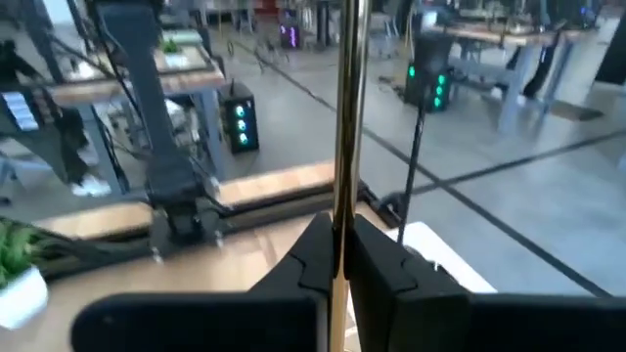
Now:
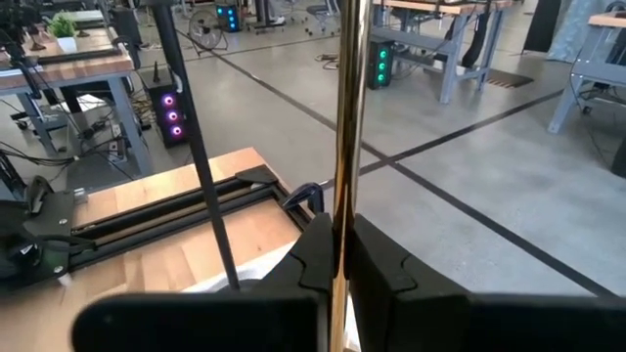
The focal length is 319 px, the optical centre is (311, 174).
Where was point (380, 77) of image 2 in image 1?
[437, 102]
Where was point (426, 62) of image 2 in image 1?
[485, 89]
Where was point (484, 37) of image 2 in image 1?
[550, 68]
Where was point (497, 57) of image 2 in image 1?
[564, 88]
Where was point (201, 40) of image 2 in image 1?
[266, 57]
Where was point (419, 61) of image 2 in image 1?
[477, 88]
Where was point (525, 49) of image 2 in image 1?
[596, 81]
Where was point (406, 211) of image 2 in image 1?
[457, 234]
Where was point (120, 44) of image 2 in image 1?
[213, 62]
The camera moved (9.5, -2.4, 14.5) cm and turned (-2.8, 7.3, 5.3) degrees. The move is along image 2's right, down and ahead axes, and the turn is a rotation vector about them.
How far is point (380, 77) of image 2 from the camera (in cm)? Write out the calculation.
In image 1: (437, 102)
Lens distortion: small
Without the rotation = (437, 102) rotated by (2.8, -7.3, -5.3) degrees = (386, 79)
Parallax in x = 386 − 380 = 6 px, too small to triangulate
Depth ≈ 339.9 cm
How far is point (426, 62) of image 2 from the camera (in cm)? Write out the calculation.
In image 1: (485, 89)
Lens distortion: small
Without the rotation = (485, 89) rotated by (2.8, -7.3, -5.3) degrees = (429, 64)
Parallax in x = 429 − 426 = 3 px, too small to triangulate
Depth ≈ 341.4 cm
